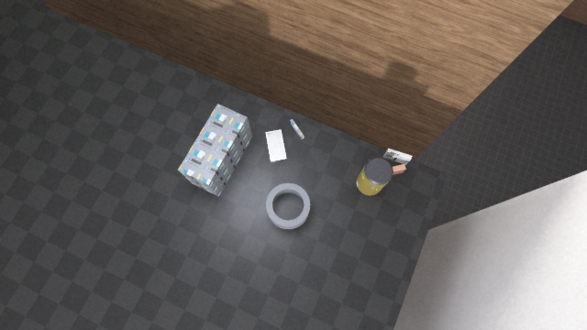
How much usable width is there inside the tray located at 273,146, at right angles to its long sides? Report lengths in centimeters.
3.4

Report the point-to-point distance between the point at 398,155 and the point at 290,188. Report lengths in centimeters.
28.3

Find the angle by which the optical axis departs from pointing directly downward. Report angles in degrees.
17

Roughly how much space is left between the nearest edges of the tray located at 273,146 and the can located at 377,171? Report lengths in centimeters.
18.8

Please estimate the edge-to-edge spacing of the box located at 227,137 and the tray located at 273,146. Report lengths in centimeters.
3.6

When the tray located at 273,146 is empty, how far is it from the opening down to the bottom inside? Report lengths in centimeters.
1.0

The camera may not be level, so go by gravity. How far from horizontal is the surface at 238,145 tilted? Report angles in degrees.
90

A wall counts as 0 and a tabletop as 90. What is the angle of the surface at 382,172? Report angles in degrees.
90

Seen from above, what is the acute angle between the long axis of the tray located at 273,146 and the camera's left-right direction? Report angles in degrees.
80

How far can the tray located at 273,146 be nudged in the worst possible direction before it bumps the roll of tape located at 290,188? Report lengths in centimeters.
7.2

